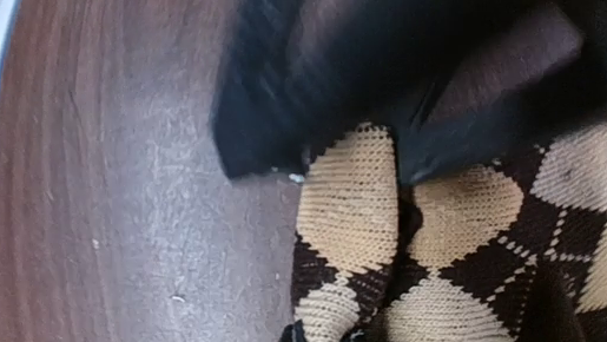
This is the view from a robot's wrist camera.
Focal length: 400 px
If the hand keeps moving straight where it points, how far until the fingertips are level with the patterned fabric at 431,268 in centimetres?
1.5
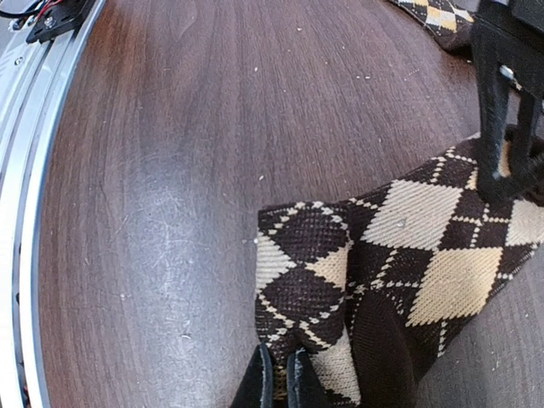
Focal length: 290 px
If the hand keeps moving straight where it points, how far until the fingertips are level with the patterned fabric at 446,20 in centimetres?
14.7
